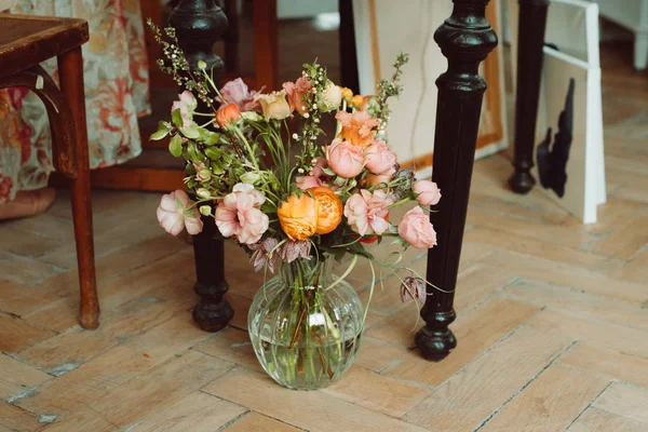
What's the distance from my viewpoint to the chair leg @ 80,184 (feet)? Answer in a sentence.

Relative to the camera, the chair leg @ 80,184 sits at a depth of 6.6 feet.

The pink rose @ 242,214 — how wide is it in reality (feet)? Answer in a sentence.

The physical width of the pink rose @ 242,214 comes out to 0.3 feet.

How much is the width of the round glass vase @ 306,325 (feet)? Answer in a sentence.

In reality, the round glass vase @ 306,325 is 0.5 feet wide.

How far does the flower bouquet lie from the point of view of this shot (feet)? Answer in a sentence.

From the viewpoint of this photo, the flower bouquet is 5.8 feet away.

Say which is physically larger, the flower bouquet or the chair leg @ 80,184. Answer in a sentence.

Between the chair leg @ 80,184 and the flower bouquet, the physically larger object is the flower bouquet.

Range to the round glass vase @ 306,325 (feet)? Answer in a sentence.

From the lens, the round glass vase @ 306,325 is about 6.2 feet away.

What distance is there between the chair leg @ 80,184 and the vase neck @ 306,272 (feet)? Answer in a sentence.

Measured in 3D, the distance from the chair leg @ 80,184 to the vase neck @ 306,272 is 1.3 feet.

